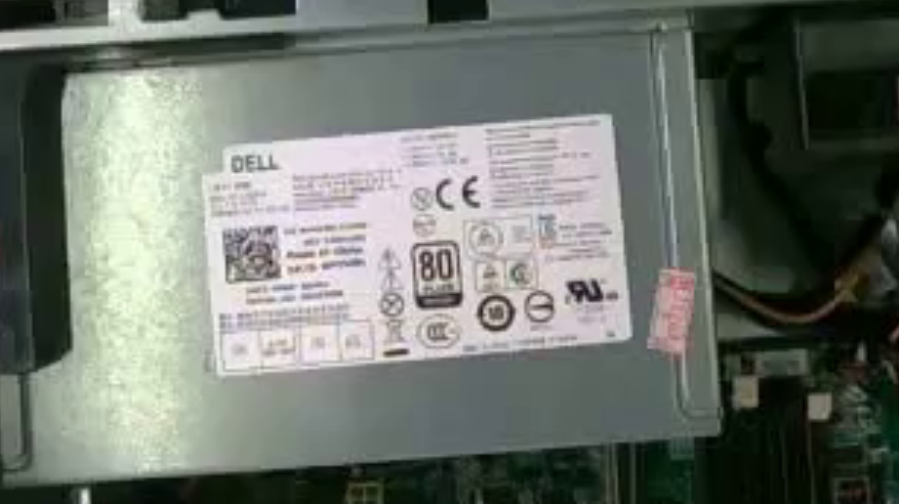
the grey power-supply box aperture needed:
3.0 inches
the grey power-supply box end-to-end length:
4.6 inches
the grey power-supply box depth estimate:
8.5 inches
